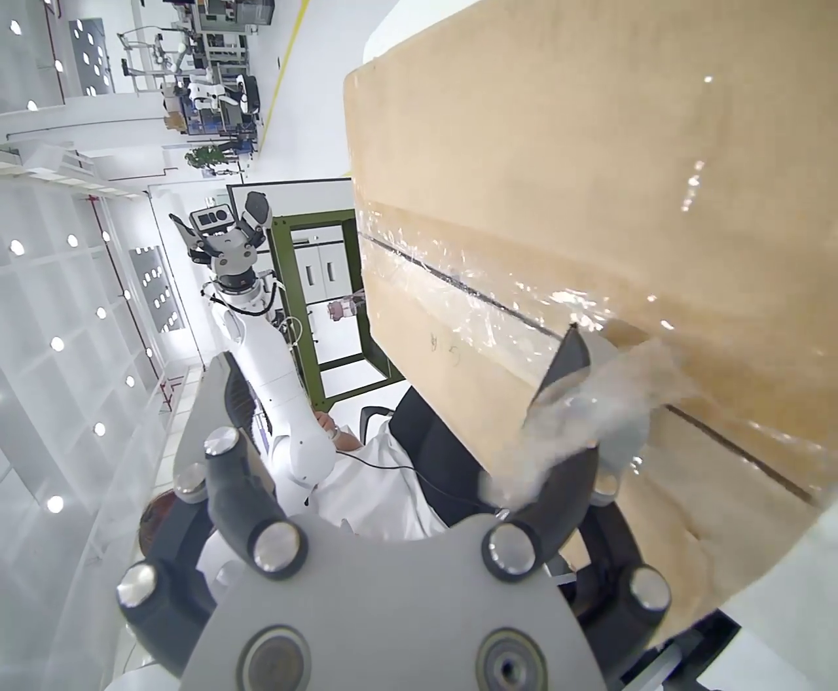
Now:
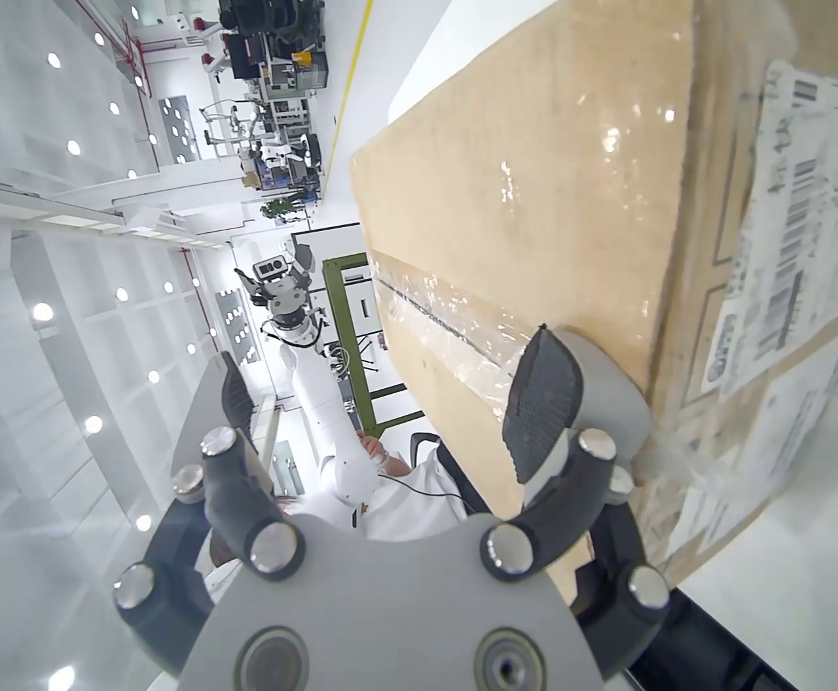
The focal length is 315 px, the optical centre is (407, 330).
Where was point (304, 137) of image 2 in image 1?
[240, 79]
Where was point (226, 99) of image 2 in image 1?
[150, 26]
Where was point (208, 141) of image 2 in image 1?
[125, 72]
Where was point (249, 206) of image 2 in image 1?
[171, 152]
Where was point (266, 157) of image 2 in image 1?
[194, 96]
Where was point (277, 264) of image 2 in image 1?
[221, 215]
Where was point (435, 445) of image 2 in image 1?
[386, 418]
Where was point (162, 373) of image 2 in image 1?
[68, 340]
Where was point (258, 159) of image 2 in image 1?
[184, 98]
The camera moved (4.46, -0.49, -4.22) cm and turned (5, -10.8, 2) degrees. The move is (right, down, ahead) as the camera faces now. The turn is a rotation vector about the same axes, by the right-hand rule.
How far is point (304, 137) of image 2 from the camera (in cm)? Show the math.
In image 1: (240, 79)
Lens distortion: too large to triangulate
Depth ~ 522.0 cm
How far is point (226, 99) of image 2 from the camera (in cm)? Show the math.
In image 1: (150, 26)
Lens distortion: too large to triangulate
Depth ~ 537.8 cm
